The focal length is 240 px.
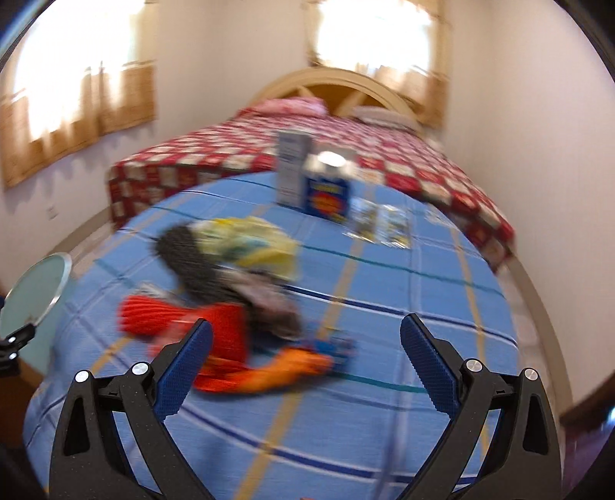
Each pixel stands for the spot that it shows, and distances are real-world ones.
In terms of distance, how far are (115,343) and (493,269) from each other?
92.9cm

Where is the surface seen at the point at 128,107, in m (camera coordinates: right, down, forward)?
(-1.481, -1.226, 1.295)

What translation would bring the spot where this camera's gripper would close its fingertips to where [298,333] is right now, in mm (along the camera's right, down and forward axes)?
(-6, 31, 63)

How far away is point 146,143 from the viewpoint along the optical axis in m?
1.722

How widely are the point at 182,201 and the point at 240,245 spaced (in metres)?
0.249

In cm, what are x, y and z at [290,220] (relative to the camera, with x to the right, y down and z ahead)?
(-2.1, -4.7, 35.1)

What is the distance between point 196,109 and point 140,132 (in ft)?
2.925

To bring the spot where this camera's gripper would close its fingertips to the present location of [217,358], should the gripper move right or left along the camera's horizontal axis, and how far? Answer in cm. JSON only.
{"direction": "left", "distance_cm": 6.1}

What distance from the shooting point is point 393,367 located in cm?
17.4

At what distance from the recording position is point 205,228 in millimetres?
240

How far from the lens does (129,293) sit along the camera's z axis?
0.213m

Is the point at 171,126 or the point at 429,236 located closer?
the point at 429,236

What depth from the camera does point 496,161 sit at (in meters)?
1.578

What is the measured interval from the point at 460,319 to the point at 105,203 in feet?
7.503

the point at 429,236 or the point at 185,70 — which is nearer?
the point at 429,236

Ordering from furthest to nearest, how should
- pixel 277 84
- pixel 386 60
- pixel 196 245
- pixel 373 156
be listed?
pixel 277 84 → pixel 386 60 → pixel 373 156 → pixel 196 245

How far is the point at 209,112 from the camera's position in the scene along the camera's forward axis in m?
2.486

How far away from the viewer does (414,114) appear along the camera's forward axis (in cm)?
197.3

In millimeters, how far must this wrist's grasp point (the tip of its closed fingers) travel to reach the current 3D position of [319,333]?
86

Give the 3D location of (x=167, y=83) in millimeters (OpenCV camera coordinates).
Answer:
(-1379, -1697, 1627)

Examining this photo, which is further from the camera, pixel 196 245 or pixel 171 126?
pixel 171 126

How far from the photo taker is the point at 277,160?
1.218 ft

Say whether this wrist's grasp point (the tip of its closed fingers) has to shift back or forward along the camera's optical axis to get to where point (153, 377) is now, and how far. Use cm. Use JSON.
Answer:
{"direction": "back", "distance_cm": 7.0}

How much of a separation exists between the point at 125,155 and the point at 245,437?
2.310 metres

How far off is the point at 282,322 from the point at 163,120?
8.431ft

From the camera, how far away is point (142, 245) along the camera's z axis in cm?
28.1

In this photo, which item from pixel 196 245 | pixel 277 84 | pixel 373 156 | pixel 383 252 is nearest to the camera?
pixel 196 245
